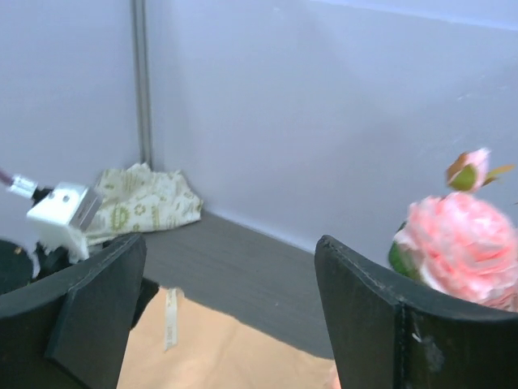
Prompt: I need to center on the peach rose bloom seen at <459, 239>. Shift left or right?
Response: right

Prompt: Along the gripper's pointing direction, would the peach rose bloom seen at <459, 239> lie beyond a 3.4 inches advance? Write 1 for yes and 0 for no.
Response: 0

